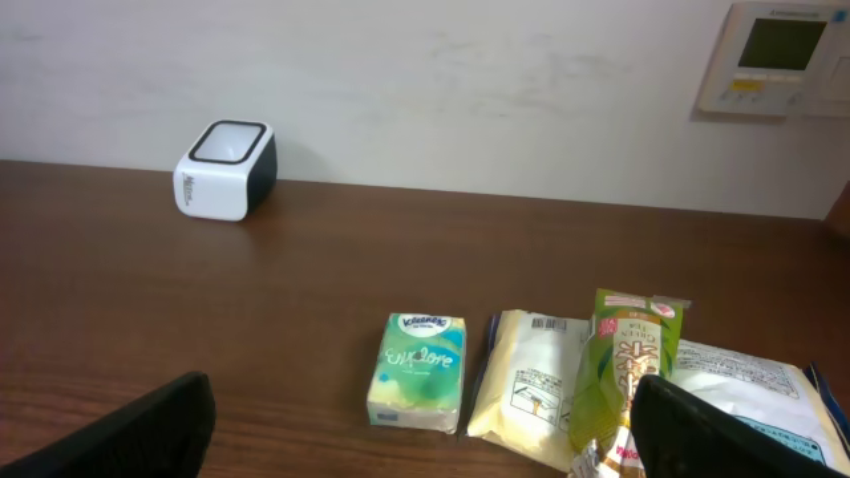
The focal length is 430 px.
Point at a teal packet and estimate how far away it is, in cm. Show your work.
Pixel: (417, 379)
Endpoints: (410, 427), (424, 315)
Size in the image = √((424 − 410)² + (427 − 315)²) = 113 px
Real size ≈ 7.3 cm
Depth = focal length × real size / size in the image = 430 × 7.3 / 113 = 27.8 cm
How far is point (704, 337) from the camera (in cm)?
38.3
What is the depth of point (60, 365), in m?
0.31
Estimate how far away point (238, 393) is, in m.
0.30
